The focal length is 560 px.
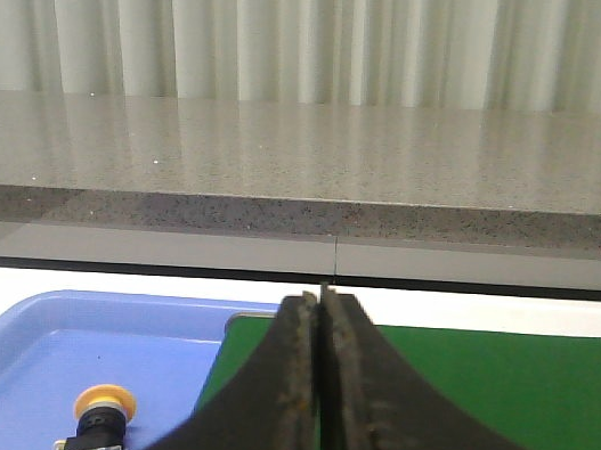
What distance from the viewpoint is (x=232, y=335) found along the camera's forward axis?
380 millimetres

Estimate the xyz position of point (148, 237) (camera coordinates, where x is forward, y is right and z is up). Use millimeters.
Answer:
(610, -163, -13)

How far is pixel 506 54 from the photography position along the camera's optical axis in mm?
1023

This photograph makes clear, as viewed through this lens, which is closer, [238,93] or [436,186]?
[436,186]

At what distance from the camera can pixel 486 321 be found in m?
0.531

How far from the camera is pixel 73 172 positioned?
0.648m

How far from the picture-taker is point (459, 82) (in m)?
1.048

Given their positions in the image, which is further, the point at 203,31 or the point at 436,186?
the point at 203,31

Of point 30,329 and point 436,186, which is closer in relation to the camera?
point 30,329

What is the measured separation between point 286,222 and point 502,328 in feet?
0.761

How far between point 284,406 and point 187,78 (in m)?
1.122

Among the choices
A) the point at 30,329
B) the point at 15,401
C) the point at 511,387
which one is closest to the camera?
the point at 511,387

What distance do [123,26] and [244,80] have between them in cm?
25.2

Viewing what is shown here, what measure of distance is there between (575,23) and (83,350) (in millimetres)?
967

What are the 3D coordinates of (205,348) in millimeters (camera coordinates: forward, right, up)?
(480, -80, -104)

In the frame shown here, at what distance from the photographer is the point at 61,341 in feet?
1.610

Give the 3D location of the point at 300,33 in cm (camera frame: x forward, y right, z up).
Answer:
(105.1, 0.0, 36.4)

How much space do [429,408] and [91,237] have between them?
0.598m

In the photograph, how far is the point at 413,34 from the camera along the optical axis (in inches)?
39.71

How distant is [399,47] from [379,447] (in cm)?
105.3

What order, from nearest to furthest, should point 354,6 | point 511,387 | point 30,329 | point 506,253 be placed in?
point 511,387
point 30,329
point 506,253
point 354,6

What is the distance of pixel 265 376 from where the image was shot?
8.2cm

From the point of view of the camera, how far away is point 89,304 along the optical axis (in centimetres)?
50.1
